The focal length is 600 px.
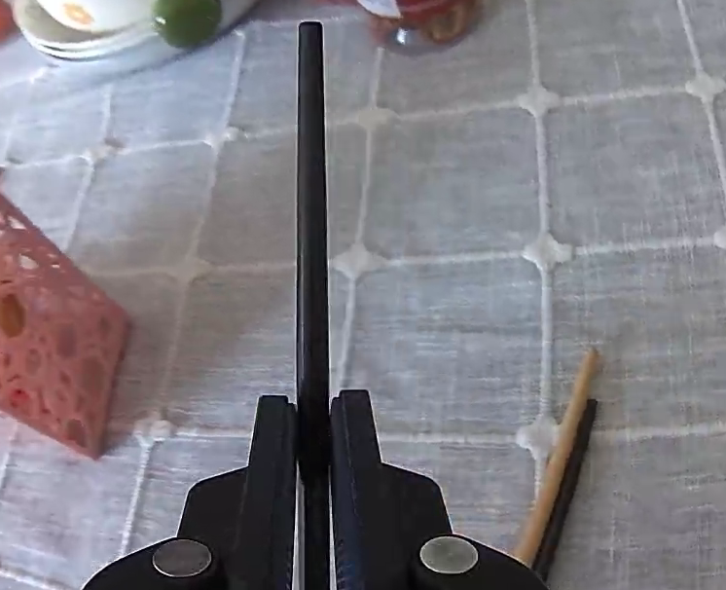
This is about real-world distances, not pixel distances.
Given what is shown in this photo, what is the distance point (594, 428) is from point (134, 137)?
256mm

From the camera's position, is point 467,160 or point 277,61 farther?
point 277,61

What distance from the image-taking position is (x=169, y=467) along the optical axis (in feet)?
0.84

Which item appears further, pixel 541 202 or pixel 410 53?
pixel 410 53

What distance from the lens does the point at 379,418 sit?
0.804 feet

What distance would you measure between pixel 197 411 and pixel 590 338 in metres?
0.15

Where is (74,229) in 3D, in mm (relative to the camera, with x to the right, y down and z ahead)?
(-139, -30, 323)

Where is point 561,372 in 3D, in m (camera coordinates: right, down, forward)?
(0.067, 0.027, 0.235)

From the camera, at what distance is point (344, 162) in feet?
0.99

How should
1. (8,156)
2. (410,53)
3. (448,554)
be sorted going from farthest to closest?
(8,156)
(410,53)
(448,554)

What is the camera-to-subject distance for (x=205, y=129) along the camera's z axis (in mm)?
330

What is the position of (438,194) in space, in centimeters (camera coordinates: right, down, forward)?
(3.0, -4.0, 28.0)

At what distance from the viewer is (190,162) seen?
1.061 feet

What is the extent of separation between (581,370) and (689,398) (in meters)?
0.04

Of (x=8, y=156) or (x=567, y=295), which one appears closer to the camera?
(x=567, y=295)

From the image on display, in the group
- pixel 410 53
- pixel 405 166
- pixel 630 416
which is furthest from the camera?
pixel 410 53

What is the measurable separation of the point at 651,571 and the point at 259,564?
16.0 centimetres

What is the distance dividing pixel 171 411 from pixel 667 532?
18.4 cm

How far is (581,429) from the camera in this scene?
222 millimetres

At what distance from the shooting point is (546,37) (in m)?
0.30

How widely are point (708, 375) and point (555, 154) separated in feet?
0.35

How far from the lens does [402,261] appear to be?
10.69 inches

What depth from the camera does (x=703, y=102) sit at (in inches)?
10.35
